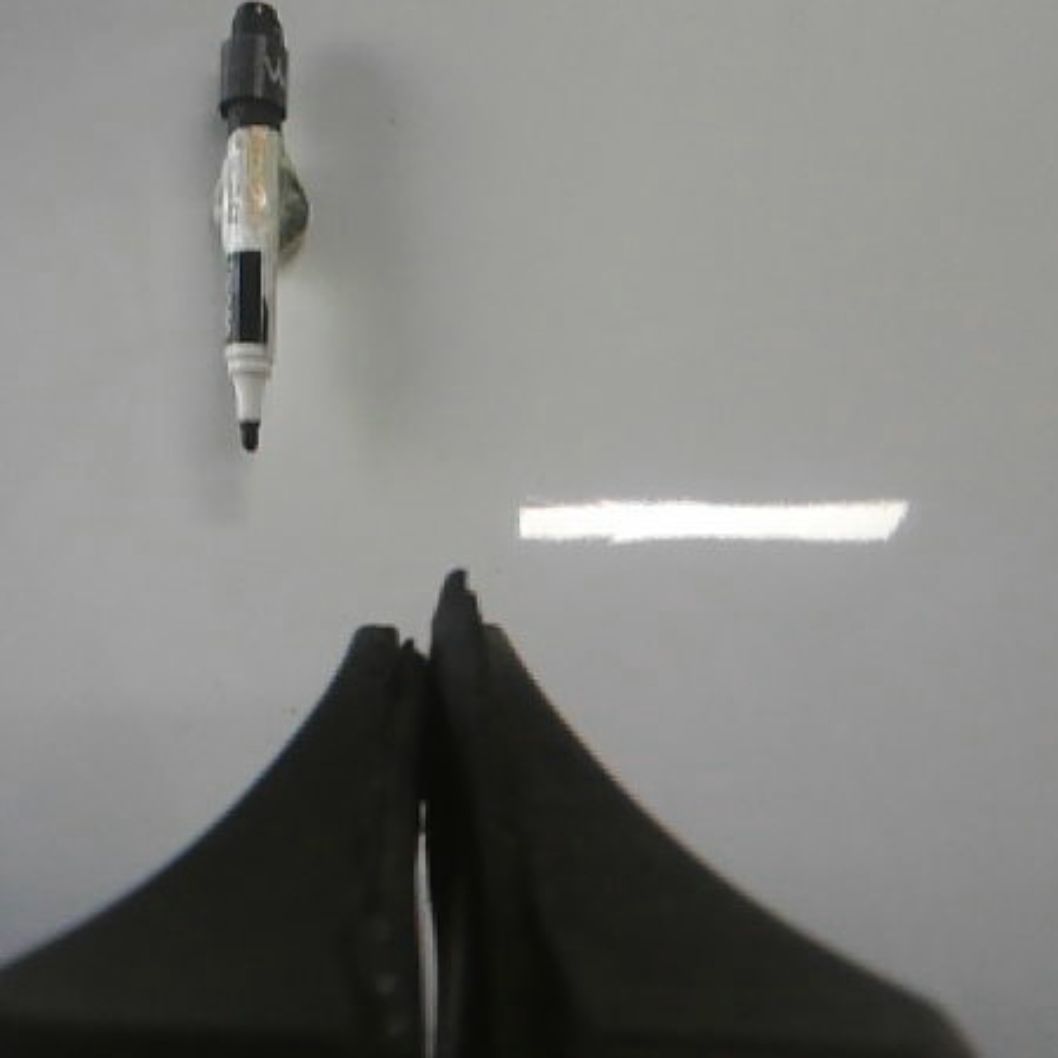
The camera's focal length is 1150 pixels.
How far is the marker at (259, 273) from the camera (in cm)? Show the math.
Physical span ≈ 12.9 cm
Edge pixels: (259, 3), (259, 426)
Apparent span = 426 - 3 = 423 px
Depth = focal length · physical span / apparent span = 1150 · 12.9 / 423 = 35.1 cm
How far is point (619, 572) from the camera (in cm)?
35.2
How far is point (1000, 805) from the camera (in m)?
0.34
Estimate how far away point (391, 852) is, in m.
0.08
